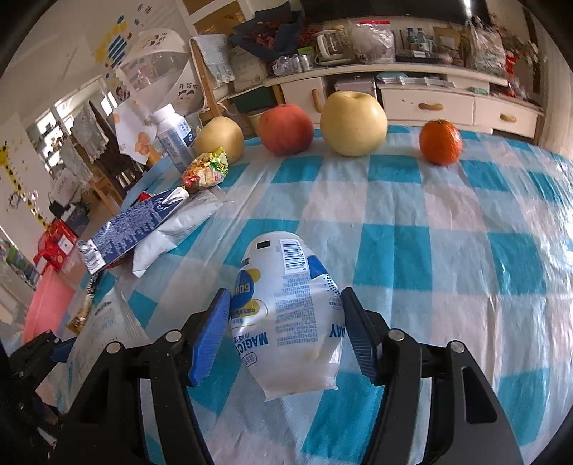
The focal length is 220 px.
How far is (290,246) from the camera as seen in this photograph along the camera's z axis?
0.126 meters

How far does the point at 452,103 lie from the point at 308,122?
44.38 inches

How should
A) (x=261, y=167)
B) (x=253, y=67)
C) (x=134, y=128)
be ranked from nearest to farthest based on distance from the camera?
(x=261, y=167) → (x=134, y=128) → (x=253, y=67)

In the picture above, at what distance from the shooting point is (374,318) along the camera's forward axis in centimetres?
8.7

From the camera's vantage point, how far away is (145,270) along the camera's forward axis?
219 millimetres

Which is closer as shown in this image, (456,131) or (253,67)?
(456,131)

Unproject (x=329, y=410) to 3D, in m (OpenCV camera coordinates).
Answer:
(0.023, 0.096, 0.092)

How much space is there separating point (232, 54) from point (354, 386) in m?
1.656

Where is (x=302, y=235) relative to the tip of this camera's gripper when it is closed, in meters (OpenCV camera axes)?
(0.011, -0.038, 0.055)

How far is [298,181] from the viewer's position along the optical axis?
23.7 centimetres

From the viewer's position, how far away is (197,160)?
0.261 meters

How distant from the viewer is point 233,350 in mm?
133

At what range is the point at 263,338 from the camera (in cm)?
9.6

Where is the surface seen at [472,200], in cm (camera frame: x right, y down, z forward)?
(17.0, -3.3, 14.8)

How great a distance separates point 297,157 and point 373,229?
0.514ft

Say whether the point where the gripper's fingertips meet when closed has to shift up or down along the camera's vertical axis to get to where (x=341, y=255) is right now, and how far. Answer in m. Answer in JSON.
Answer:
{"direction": "up", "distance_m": 0.022}

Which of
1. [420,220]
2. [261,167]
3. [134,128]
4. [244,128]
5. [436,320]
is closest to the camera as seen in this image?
[436,320]

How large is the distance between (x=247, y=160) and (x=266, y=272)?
24.6cm

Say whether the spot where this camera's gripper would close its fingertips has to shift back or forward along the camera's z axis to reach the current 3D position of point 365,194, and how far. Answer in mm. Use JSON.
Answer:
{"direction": "forward", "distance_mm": 64}

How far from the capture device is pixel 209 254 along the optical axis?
20.3cm

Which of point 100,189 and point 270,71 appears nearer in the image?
point 270,71

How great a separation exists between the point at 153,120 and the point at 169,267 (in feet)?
0.850

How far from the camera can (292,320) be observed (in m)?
0.100

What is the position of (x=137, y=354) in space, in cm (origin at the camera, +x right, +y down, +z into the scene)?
(-6.0, 4.7, 6.4)

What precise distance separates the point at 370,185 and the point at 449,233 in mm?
90

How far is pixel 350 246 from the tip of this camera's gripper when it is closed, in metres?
0.064
